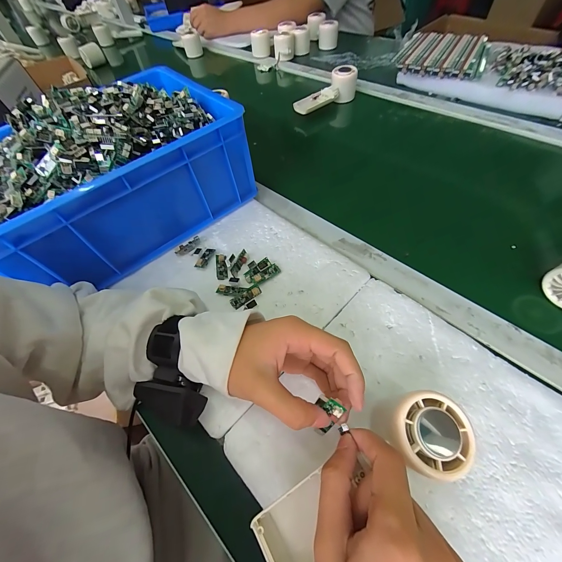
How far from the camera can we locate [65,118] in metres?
0.293

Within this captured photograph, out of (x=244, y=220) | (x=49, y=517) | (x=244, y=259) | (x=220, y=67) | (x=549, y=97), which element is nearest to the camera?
(x=49, y=517)

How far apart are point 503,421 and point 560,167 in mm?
734

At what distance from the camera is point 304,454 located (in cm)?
23.1

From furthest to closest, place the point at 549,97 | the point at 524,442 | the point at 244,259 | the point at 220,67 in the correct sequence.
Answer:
the point at 220,67
the point at 549,97
the point at 244,259
the point at 524,442

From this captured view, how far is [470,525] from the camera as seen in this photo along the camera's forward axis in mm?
200

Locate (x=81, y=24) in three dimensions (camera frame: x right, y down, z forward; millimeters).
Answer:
(-797, -1023, 1051)

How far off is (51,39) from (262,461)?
159.0 cm

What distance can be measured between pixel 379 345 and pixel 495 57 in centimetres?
70.1

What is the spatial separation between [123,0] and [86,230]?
1360 mm

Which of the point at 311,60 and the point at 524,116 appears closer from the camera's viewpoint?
the point at 524,116

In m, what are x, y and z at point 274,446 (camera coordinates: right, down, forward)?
(-0.006, 0.150, 0.240)

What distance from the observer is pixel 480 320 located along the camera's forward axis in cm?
29.6

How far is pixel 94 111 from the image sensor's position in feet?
0.970

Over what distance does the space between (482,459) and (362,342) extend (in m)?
0.132

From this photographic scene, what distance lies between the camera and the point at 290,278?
1.099ft

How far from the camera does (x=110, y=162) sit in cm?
28.8

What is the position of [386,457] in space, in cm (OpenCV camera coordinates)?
(6.6, 10.9, 16.3)

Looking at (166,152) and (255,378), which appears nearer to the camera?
(255,378)

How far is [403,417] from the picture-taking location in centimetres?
19.1

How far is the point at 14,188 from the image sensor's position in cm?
27.8

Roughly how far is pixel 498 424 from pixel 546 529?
0.069 metres
